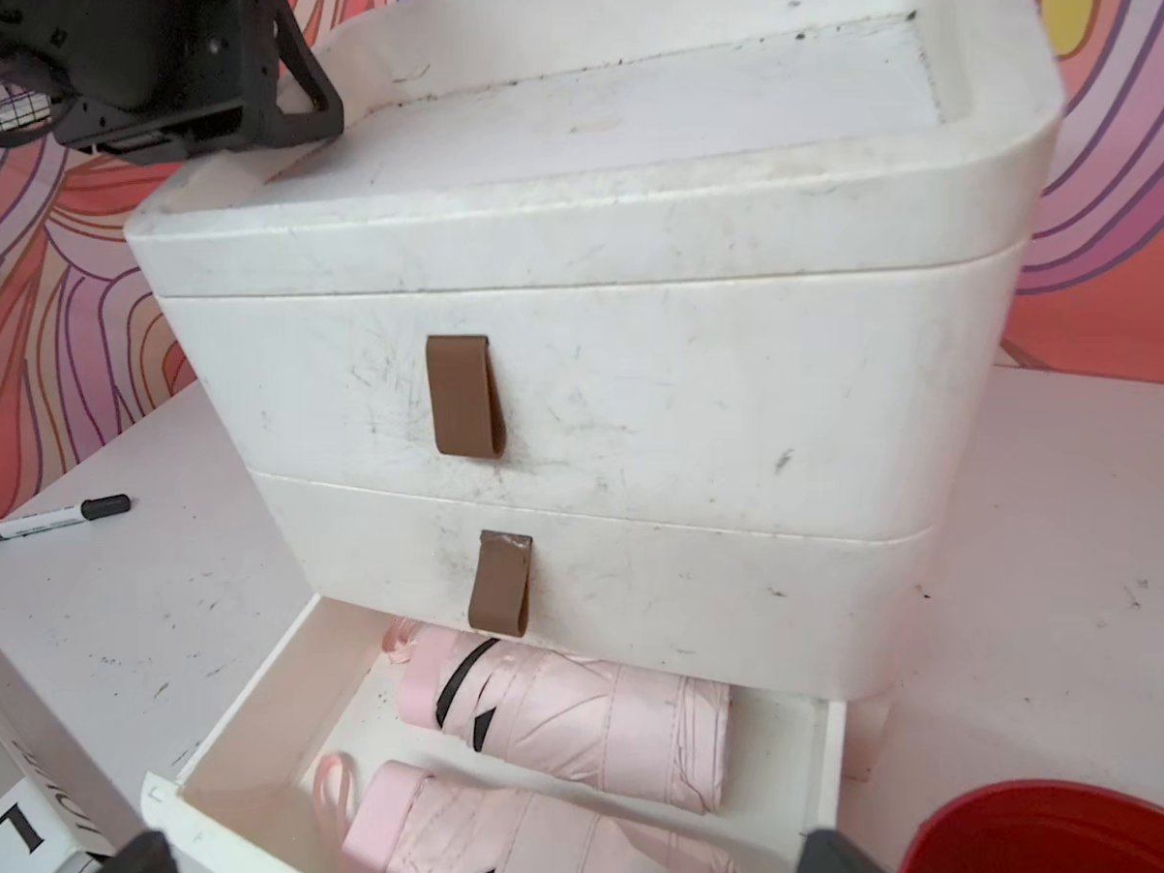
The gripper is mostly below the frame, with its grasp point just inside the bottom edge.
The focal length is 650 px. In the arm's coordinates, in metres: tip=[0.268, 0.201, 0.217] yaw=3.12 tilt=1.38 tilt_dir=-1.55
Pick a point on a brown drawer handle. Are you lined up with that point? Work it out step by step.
Brown drawer handle: at (468, 420)
Going straight down, the gripper lands: below the picture
Gap right in the picture ≈ -0.012 m
Gap up in the picture ≈ 0.130 m
Picture right, in the arm's axes = (cos(yaw), sin(yaw)) = (cos(3.12), sin(3.12)) = (-1.000, 0.022)
Picture up, in the arm's axes = (-sin(yaw), cos(yaw)) = (-0.022, -1.000)
Move = gap right * picture right + gap up * picture up = -0.012 * (-1.000, 0.022) + 0.130 * (-0.022, -1.000) = (0.009, -0.130) m
Target = tip + move = (0.268, 0.201) + (0.009, -0.130) = (0.277, 0.071) m
Length of the move = sqrt(0.009^2 + (-0.130)^2) = 0.130 m
Lined up (within 0.02 m)? 0.130 >= 0.02, so no
